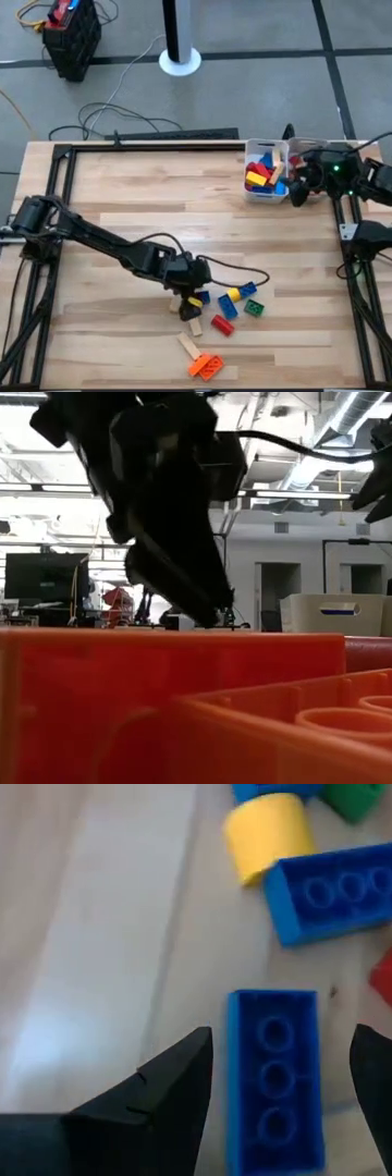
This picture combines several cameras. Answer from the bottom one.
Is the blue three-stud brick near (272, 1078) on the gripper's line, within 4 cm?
yes
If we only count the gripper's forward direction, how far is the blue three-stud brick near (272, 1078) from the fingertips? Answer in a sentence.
Moving straight along its axis, the tool tip reaches the level of the blue three-stud brick near (272, 1078) after 0.9 cm.
